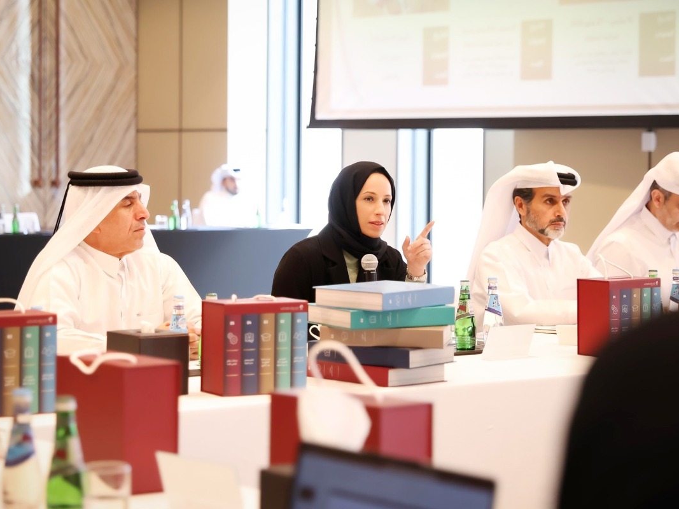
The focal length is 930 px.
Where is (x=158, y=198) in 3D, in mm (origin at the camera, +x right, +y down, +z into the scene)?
(-1897, -585, 9790)

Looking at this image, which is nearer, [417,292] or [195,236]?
[417,292]

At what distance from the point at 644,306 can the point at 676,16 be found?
367 cm

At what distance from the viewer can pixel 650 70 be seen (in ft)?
20.6

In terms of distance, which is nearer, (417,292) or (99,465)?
(99,465)

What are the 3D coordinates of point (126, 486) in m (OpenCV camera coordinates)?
(-0.30, 0.33, 1.34)

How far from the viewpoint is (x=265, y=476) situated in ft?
4.44

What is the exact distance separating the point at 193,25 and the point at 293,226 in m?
2.89

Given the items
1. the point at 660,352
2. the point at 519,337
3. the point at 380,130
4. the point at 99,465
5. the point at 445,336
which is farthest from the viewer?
the point at 380,130

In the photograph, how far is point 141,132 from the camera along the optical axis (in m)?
9.89

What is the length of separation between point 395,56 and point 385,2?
459 millimetres

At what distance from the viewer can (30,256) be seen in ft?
19.9

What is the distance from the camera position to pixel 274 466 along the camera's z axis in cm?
143

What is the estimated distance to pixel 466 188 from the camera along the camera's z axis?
26.5 ft

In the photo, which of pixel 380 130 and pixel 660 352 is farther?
pixel 380 130

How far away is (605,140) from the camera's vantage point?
670 centimetres

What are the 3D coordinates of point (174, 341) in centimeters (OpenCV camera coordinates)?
(-40, 21, 226)

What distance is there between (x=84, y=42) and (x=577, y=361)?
7641 mm

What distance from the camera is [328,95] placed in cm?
818

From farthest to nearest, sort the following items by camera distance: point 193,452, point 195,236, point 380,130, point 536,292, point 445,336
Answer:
point 380,130, point 195,236, point 536,292, point 445,336, point 193,452

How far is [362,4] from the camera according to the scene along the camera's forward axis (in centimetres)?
795

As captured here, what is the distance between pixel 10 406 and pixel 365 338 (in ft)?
2.94

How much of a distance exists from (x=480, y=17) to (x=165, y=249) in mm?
2980
